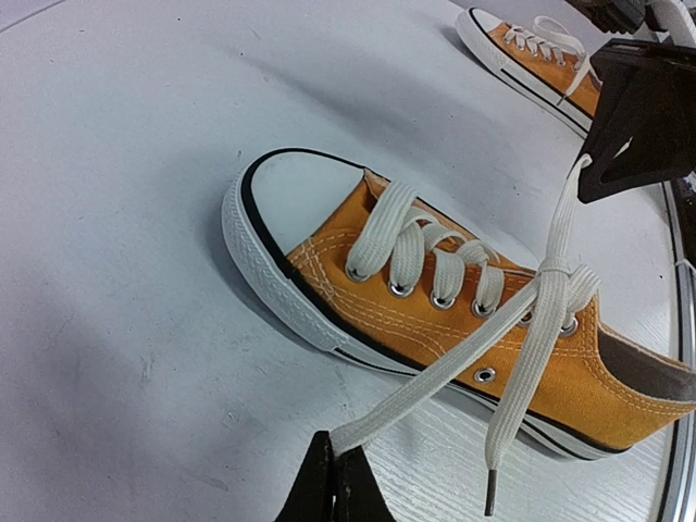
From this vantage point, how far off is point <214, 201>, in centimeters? Point <214, 201> sits about 18cm away.
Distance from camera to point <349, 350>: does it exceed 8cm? yes
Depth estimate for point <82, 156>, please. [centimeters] That's 18cm.
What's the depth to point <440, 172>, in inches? I'd estimate 9in.
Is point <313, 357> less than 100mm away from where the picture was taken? no
